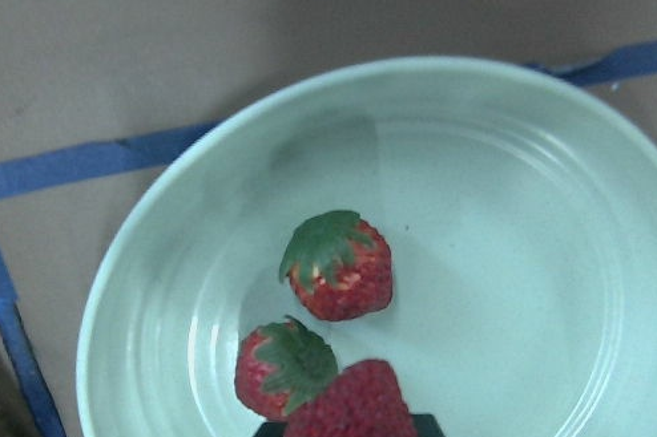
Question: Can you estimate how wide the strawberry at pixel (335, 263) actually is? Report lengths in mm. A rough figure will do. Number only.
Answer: 31

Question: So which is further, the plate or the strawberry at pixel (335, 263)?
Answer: plate

